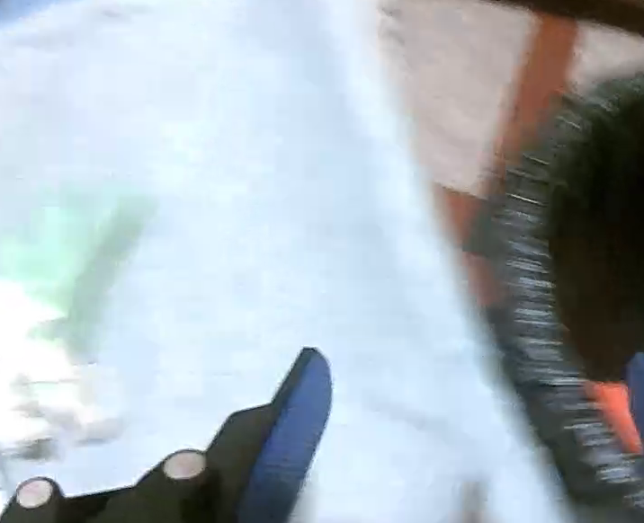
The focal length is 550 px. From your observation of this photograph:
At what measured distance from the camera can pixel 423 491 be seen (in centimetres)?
22.1

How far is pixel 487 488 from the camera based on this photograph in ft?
0.703

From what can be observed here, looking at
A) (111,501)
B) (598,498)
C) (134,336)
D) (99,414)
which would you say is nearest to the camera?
(111,501)

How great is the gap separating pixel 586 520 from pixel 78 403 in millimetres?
235

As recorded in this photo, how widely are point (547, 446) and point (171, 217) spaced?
0.237 metres

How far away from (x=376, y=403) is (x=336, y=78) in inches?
7.87

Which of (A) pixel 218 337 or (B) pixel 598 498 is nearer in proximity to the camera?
(B) pixel 598 498

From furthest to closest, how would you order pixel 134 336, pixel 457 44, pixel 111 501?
pixel 457 44
pixel 134 336
pixel 111 501

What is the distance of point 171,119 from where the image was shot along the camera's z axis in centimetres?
36.4

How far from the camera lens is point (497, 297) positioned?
0.811ft

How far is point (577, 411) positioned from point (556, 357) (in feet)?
0.084

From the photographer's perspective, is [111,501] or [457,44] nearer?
[111,501]

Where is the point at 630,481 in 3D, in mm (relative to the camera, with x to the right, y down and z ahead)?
(117, 92, 184)

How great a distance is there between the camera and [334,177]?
0.308 m

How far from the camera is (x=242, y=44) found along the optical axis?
1.289 feet

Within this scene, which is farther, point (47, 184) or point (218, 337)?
point (47, 184)

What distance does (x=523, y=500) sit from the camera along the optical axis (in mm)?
208

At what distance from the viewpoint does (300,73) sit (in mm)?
357

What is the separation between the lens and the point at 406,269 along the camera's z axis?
267 mm

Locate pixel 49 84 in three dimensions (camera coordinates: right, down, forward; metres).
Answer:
(-0.241, -0.138, 0.414)

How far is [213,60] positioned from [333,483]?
0.990ft

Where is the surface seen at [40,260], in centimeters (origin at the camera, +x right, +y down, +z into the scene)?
(-18.2, 0.2, 32.1)

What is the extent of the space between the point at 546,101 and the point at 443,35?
0.981 feet
